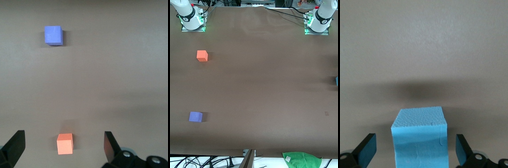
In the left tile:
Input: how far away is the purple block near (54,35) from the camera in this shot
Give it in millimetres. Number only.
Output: 501
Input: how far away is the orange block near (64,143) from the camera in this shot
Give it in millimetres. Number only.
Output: 564
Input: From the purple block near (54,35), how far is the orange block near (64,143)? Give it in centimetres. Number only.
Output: 43.4
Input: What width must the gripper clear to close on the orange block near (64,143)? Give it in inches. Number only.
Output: 2.6
